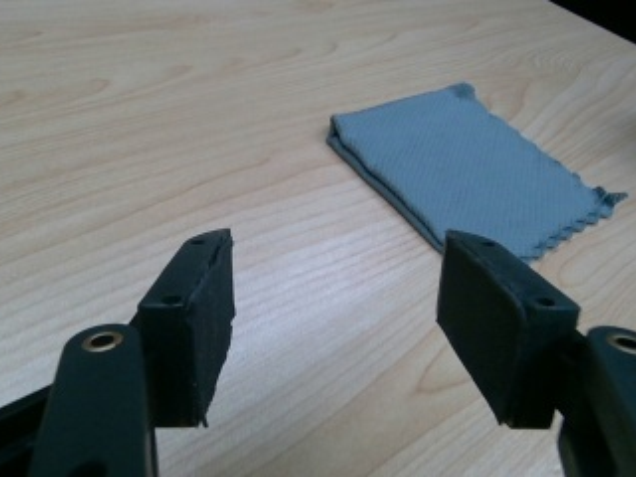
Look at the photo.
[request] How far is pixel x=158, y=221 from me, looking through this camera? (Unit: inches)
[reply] 7.0 inches.
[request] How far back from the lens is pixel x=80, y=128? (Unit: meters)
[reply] 0.205 meters.
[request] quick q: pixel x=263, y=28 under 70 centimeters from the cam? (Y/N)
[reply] Y.
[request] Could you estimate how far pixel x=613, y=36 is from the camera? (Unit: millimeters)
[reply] 469 millimeters.
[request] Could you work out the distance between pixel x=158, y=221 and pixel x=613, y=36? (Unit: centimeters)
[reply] 51.9 centimeters.
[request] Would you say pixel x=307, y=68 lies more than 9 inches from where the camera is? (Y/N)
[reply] Y.
